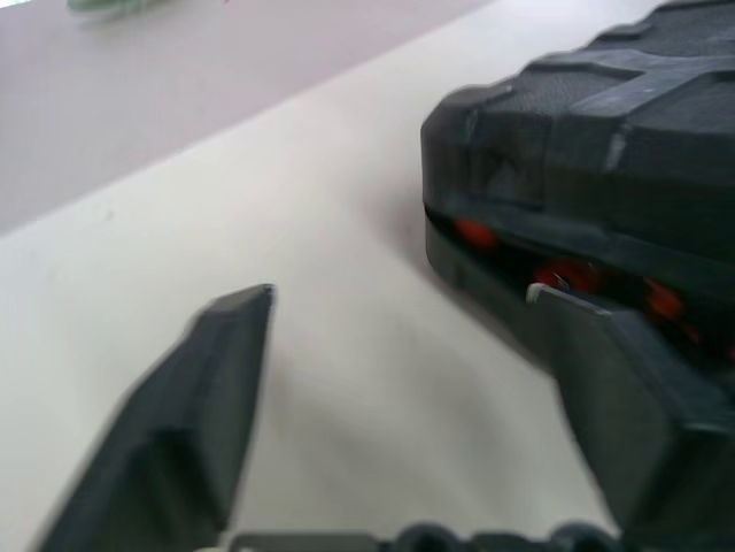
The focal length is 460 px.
less depth (the spot at pixel (492, 508) vs the spot at pixel (441, 221)): the spot at pixel (492, 508)
the spot at pixel (441, 246) z-depth: 15 cm
the spot at pixel (364, 354)/the spot at pixel (78, 25) farther from lens: the spot at pixel (78, 25)
camera depth of the spot at pixel (419, 282): 16 cm
camera range to the spot at pixel (184, 351): 7 cm
